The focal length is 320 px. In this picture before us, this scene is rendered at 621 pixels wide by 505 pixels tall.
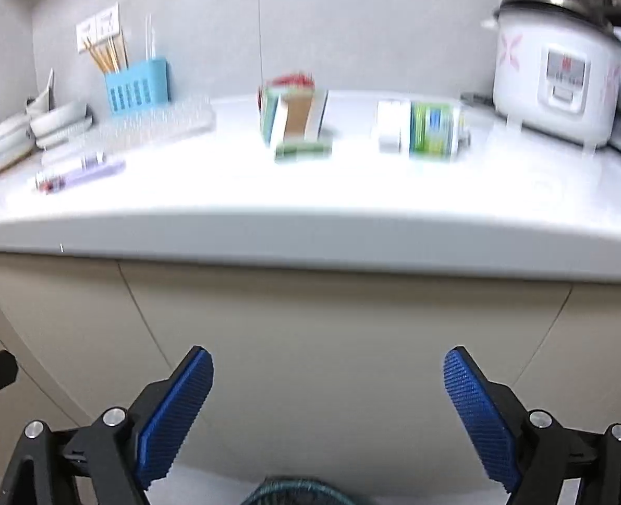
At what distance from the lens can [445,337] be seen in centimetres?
24.0

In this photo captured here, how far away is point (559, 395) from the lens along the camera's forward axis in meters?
0.276

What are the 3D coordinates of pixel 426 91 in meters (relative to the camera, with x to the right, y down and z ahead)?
(0.239, -0.343, 0.586)

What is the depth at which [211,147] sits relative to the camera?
11.91 inches

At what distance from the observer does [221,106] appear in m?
0.556

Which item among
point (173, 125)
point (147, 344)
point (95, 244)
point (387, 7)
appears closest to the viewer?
point (95, 244)

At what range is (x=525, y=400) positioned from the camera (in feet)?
0.940

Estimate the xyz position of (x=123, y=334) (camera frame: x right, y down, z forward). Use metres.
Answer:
(-0.217, 0.091, 0.316)

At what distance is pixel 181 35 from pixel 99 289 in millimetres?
620

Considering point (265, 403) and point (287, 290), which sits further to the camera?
point (265, 403)

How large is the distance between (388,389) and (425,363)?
0.179 ft

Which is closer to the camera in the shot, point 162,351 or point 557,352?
point 557,352

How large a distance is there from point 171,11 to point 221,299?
28.04 inches

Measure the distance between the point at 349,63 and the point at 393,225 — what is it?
1.827 ft

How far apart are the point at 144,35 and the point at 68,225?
659mm

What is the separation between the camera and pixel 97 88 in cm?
65.9

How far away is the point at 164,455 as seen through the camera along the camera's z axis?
67 millimetres

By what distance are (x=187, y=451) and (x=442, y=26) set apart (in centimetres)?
104.0

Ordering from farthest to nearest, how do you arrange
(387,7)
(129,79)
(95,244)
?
(129,79) > (387,7) > (95,244)

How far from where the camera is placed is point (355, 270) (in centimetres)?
21.6

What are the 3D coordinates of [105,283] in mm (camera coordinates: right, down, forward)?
(-204, 28, 271)

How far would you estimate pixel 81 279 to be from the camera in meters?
0.275
